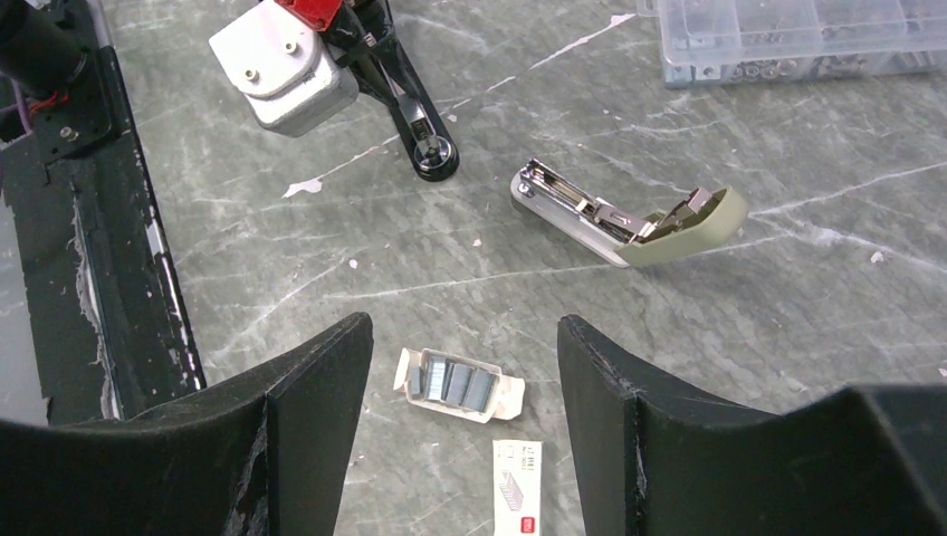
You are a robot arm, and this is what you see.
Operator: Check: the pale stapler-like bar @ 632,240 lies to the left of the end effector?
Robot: no
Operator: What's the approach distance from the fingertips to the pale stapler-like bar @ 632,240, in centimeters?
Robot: 12.7 cm
